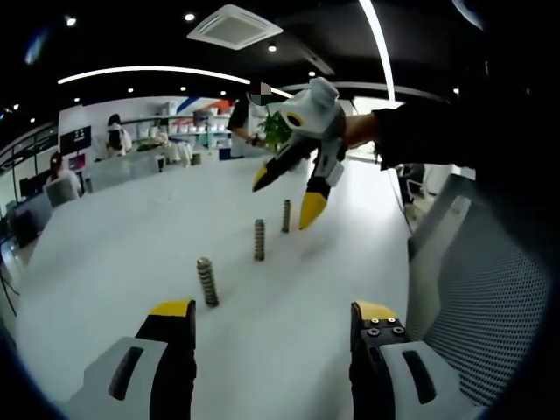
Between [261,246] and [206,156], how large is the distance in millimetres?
3032

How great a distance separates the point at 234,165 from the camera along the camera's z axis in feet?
3.481

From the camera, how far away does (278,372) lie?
0.109m

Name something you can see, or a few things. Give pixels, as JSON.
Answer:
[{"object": "tabletop", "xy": [115, 254]}]

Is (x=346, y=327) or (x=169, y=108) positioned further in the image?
(x=169, y=108)

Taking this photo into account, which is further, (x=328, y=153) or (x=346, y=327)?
(x=328, y=153)

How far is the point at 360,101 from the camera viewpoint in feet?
12.027

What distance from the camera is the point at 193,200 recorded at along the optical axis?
1.563ft

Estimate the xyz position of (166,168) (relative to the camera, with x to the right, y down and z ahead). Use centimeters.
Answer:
(-161.3, -68.5, 227.2)

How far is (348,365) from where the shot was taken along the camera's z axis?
11.1 cm

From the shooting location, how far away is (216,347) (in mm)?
125

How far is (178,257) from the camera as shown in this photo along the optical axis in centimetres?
24.0

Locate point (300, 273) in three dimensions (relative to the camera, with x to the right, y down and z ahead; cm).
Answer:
(2.9, 7.4, 23.0)

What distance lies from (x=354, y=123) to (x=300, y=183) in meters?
0.451

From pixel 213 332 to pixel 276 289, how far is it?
0.088 metres

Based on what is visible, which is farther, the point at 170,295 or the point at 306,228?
the point at 306,228

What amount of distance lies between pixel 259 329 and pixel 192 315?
3.41 inches

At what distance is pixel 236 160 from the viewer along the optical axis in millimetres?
1277
